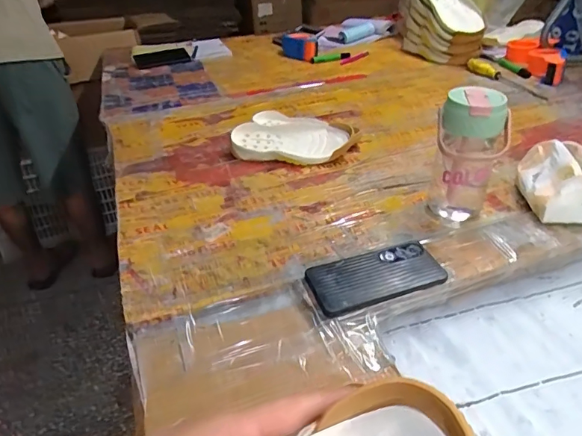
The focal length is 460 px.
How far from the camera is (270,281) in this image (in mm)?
601

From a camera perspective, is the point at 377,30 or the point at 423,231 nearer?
the point at 423,231

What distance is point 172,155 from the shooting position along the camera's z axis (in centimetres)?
91.6

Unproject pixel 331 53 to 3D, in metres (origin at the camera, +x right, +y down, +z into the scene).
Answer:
(0.134, -0.547, 1.529)

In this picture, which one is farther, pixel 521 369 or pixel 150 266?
pixel 150 266

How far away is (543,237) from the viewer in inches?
25.52

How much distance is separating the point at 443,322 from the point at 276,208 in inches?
12.01

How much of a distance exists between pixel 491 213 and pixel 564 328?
7.77 inches

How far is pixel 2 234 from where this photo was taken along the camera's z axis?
5.414 feet

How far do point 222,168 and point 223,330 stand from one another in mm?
393

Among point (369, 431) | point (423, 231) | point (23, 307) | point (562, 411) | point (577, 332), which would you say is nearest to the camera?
point (369, 431)

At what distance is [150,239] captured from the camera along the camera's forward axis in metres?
0.691

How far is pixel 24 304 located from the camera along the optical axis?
5.178 feet

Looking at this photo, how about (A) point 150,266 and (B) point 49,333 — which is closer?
(A) point 150,266

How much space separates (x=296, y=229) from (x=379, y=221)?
0.424 feet

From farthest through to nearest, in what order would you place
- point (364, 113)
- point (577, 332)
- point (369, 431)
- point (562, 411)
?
point (364, 113)
point (577, 332)
point (562, 411)
point (369, 431)

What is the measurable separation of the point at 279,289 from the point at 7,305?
4.543 ft

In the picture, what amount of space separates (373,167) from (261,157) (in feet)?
0.694

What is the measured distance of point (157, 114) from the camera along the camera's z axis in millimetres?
1077

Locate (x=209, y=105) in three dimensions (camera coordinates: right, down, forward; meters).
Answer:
(-0.197, -0.272, 1.111)

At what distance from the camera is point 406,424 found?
210 millimetres

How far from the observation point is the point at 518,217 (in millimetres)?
696

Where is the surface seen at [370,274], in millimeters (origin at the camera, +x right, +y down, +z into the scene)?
(101, 71, 581)
